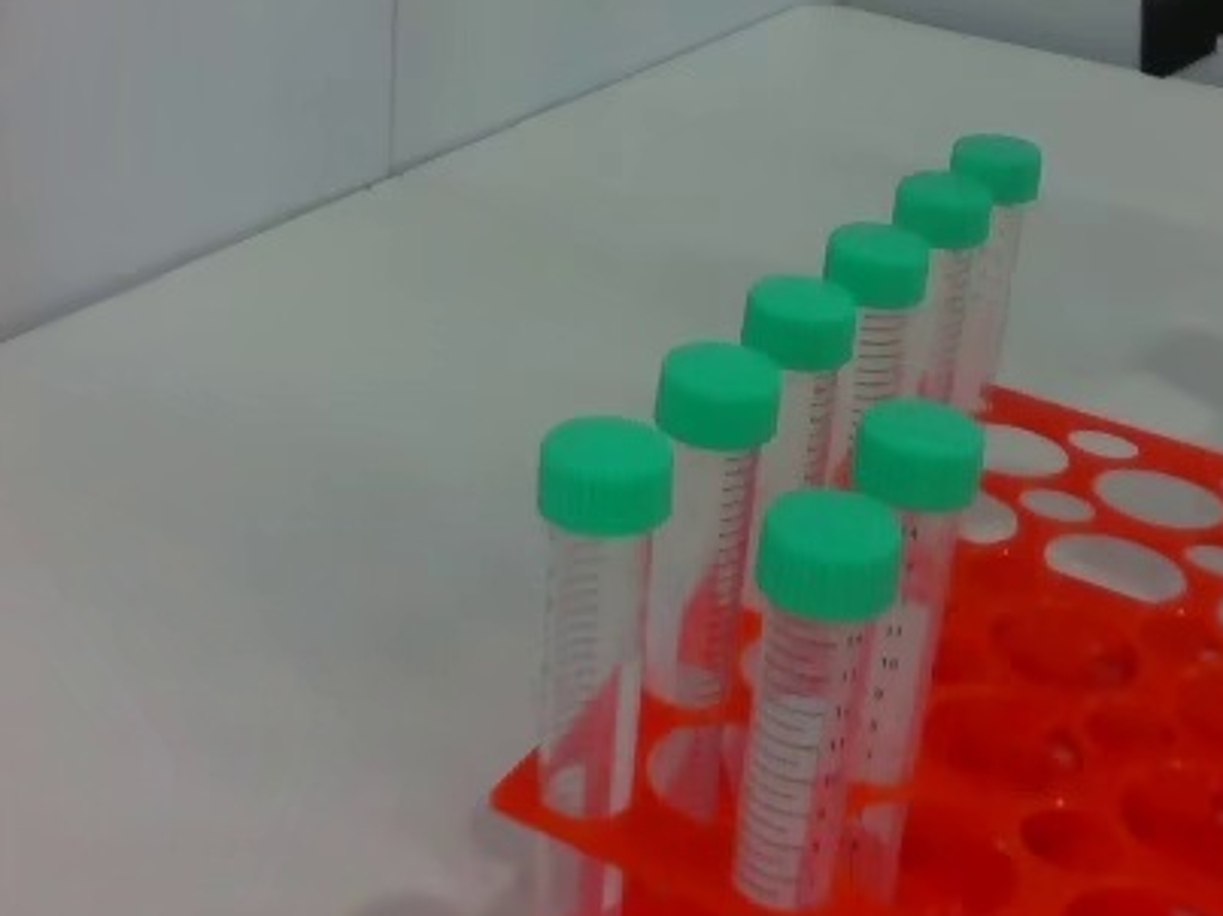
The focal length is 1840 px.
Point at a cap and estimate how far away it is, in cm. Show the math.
Position in the image: (826, 547)
Edges: (758, 548), (900, 562)
Size in the image = √((900 − 758)² + (562 − 548)²) = 143 px
Actual size ≈ 2.0 cm
Distance = focal length × actual size / size in the image = 1840 × 2.0 / 143 = 25.7 cm
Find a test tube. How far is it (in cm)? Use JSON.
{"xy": [605, 465], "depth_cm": 28.0}
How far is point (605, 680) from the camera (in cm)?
29.8
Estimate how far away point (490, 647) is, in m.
0.440
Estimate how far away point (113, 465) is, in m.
0.503
